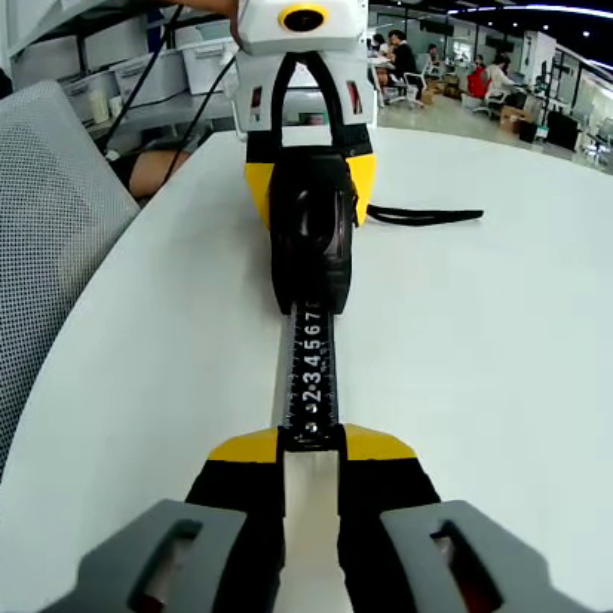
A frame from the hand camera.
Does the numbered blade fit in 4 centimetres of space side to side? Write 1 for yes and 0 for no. 1
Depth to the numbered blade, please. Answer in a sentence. The numbered blade lies at roughly 13.6 centimetres from the camera.
